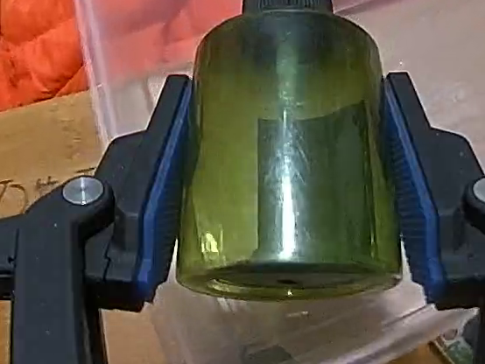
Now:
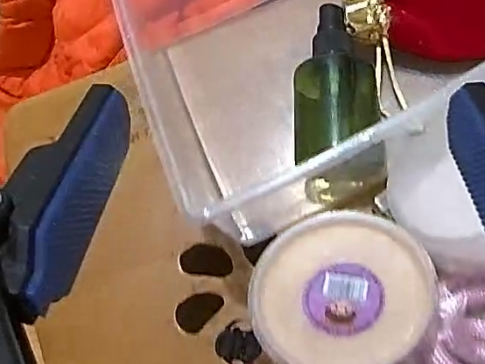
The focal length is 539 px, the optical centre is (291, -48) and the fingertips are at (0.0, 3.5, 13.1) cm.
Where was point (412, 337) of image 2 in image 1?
out of view
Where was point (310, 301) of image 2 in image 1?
out of view
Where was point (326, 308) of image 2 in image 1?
out of view
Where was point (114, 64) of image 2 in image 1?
[70, 90]
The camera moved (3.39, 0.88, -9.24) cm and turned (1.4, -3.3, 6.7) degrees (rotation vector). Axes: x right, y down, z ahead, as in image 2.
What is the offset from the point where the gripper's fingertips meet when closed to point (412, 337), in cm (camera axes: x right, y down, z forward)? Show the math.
In image 1: out of view, so can't triangulate
Depth by eye ≈ 14.6 cm
Right of the camera ≈ 4.1 cm
Down from the camera ≈ 13.2 cm
Offset = (right, down, depth) - fingertips = (4.1, 13.2, 14.6) - (0.0, 3.5, 13.1) = (4.1, 9.7, 1.5) cm
Would the fingertips close on that exact spot? no
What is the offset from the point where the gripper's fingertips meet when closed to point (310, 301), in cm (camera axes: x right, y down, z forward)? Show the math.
In image 1: out of view, so can't triangulate
Depth by eye ≈ 16.0 cm
Right of the camera ≈ 0.7 cm
Down from the camera ≈ 12.3 cm
Offset = (right, down, depth) - fingertips = (0.7, 12.3, 16.0) - (0.0, 3.5, 13.1) = (0.7, 8.8, 2.9) cm
Would the fingertips close on that exact spot? no
